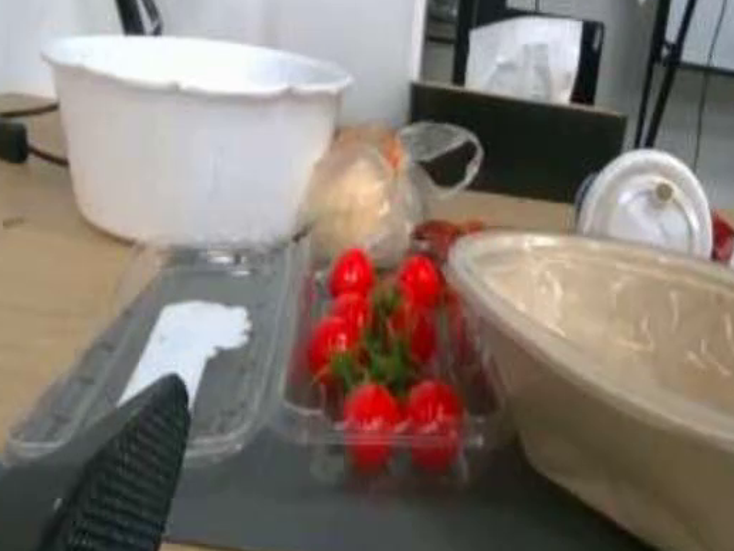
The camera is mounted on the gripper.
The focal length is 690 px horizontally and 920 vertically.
[request] Check whether the distance from the camera to point (321, 142) is below 100 cm.
[reply] Yes
[request] What's the camera-distance offset of point (217, 270) beyond point (535, 291)? [cm]
[reply] 11.4 cm
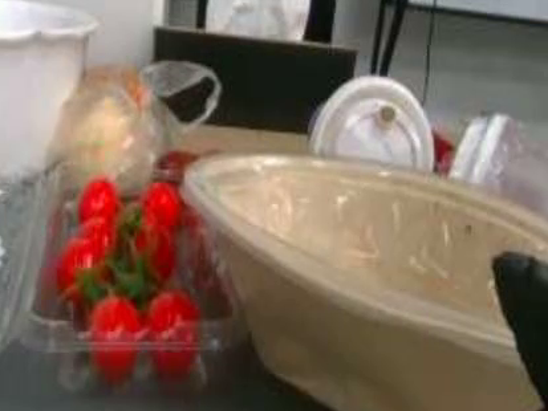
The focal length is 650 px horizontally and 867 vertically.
[request] Check whether the distance from the camera to point (475, 89) is below 200 cm.
[reply] No
[request] What's the camera-distance offset of point (226, 298) beyond point (381, 337)? [cm]
[reply] 6.6 cm
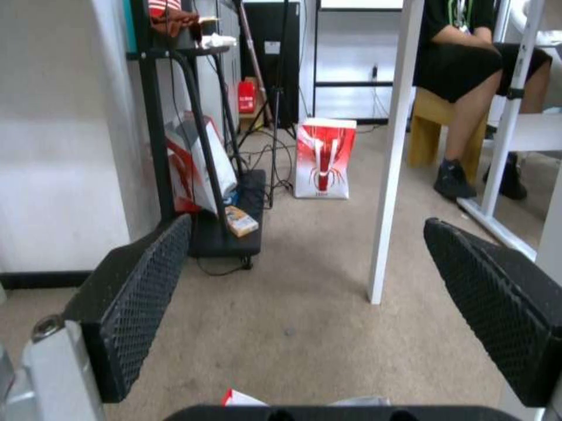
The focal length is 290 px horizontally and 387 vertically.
[request] Check whether the distance from the camera to point (122, 48) is below 40 cm.
[reply] No
[request] What's the camera-distance offset of point (338, 220) beyond point (307, 288)? [cm]
[reply] 37.1 cm
